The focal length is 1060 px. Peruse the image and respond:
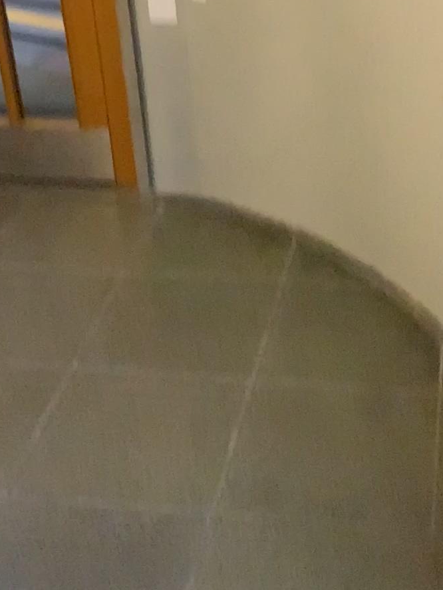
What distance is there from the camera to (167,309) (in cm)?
466

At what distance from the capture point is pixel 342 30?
4.17 meters

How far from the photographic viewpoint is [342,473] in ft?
12.4

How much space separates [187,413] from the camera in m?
4.10

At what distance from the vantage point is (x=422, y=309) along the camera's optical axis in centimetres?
441

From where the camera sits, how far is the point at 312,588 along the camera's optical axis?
11.1ft

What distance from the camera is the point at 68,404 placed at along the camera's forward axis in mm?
4188

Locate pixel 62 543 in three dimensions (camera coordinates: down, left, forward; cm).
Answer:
(79, 50, 362)

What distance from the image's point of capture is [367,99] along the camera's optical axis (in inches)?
166

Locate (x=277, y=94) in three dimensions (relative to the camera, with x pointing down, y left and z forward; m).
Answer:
(-0.89, -0.24, 4.65)

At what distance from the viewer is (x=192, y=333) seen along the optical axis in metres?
4.50
